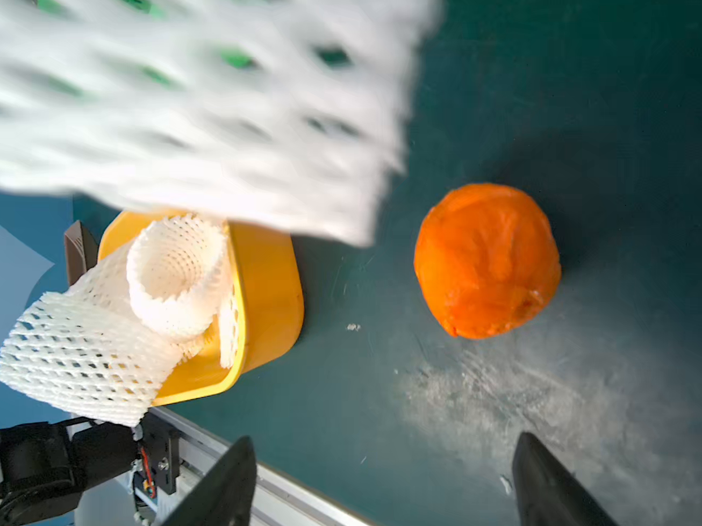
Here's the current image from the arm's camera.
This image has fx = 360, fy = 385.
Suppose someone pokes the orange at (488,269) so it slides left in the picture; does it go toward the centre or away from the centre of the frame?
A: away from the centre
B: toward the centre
B
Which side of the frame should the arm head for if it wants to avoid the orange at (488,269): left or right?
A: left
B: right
A
